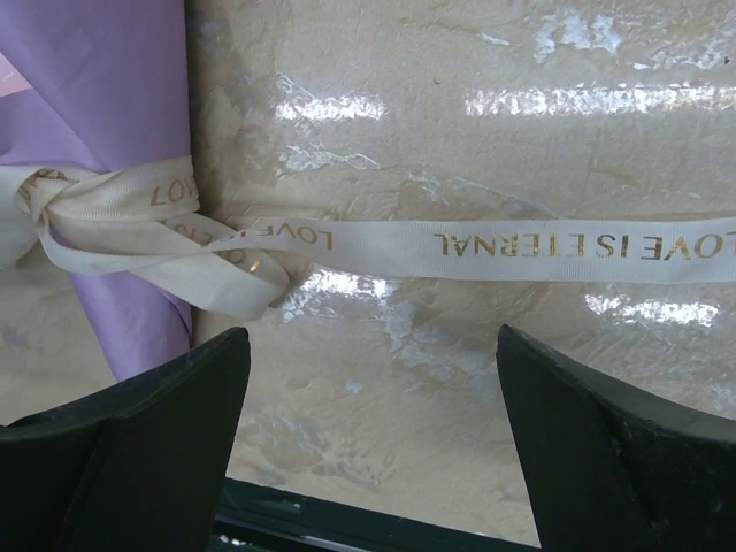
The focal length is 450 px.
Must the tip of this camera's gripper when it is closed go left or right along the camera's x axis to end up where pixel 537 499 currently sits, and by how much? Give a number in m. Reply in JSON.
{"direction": "right", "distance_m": 0.042}

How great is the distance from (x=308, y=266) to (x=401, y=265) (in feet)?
0.153

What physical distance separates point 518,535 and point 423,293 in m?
0.128

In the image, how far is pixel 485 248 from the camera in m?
0.191

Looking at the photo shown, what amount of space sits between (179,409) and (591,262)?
0.515ft

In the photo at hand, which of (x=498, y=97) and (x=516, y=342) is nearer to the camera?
(x=516, y=342)

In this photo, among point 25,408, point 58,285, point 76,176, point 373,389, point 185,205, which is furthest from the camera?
point 25,408

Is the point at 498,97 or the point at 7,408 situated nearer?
the point at 498,97

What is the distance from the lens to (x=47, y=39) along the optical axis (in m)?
0.149

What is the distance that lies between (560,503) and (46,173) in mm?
204

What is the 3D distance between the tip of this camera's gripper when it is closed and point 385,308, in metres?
0.063

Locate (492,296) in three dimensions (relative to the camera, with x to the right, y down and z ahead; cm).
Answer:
(5.0, 0.6, 19.6)

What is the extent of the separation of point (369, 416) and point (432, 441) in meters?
0.033

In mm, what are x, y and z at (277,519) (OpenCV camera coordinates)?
(-59, 139, 265)

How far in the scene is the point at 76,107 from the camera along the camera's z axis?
6.35 inches

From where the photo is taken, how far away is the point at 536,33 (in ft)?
0.552

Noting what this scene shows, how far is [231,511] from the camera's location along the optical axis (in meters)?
0.275

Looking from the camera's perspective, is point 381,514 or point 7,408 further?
point 7,408

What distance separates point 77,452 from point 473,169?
0.164m

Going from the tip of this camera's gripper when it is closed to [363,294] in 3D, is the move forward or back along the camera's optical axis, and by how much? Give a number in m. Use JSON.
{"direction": "forward", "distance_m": 0.064}

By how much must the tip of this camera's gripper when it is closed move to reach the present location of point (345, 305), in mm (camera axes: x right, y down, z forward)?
(-14, -7, 69)

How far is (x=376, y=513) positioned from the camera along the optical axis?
24.2cm

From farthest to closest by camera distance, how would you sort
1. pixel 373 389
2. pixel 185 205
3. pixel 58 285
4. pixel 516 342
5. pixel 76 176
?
1. pixel 58 285
2. pixel 373 389
3. pixel 185 205
4. pixel 76 176
5. pixel 516 342

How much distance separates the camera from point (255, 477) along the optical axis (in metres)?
0.261

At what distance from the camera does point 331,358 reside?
8.94 inches

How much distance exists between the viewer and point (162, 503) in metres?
0.089

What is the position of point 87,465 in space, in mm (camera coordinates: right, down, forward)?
(-43, 27, 67)
